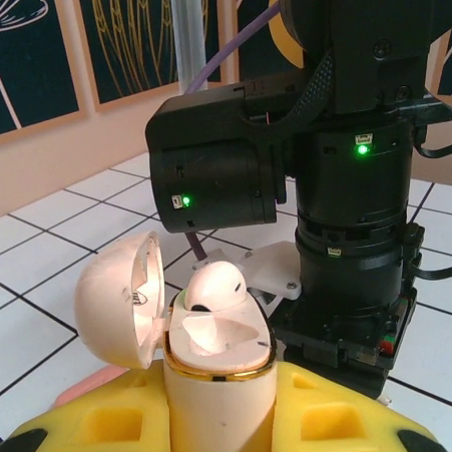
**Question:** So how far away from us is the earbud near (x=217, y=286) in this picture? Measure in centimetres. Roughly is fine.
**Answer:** Looks like 9 cm.

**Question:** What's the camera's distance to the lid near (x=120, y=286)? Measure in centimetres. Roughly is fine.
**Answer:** Looks like 7 cm.

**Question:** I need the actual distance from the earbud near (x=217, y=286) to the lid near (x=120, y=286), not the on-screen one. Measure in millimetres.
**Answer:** approx 32 mm

